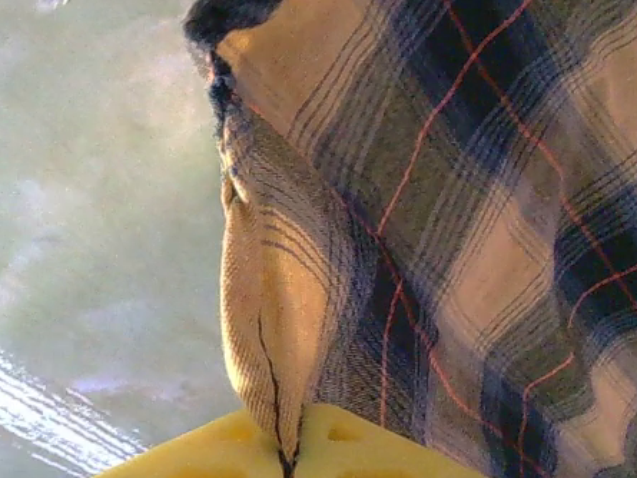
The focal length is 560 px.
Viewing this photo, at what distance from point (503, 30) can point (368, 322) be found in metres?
0.109

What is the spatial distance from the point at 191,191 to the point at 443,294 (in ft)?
0.328

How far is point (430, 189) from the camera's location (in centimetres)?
19.3

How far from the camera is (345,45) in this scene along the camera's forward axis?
167 millimetres

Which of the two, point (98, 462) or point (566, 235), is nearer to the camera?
point (98, 462)

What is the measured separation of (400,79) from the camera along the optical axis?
178 millimetres

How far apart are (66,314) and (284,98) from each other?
87mm

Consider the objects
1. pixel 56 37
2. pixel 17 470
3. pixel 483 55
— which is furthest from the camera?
pixel 483 55

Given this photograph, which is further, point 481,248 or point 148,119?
point 481,248

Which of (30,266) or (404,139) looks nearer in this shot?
(30,266)

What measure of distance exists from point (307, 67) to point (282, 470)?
4.78 inches

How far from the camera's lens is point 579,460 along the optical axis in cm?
28.7

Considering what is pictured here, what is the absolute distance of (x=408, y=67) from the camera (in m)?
0.178

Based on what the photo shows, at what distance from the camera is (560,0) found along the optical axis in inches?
8.00

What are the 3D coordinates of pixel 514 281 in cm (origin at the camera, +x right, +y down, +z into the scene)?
(7.6, 1.6, 22.5)

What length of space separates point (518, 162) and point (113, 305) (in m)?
0.151

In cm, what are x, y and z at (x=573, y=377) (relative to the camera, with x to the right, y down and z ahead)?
(11.5, 6.2, 26.2)

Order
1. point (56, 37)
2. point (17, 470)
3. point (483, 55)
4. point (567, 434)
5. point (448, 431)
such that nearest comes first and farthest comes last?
1. point (56, 37)
2. point (17, 470)
3. point (483, 55)
4. point (448, 431)
5. point (567, 434)

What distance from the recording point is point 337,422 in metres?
0.084

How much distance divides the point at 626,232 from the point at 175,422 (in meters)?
0.204

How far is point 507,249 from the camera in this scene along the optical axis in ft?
0.715

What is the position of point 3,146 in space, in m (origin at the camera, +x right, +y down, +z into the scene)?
(-0.079, -0.023, 0.135)

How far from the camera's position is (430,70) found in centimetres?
18.3
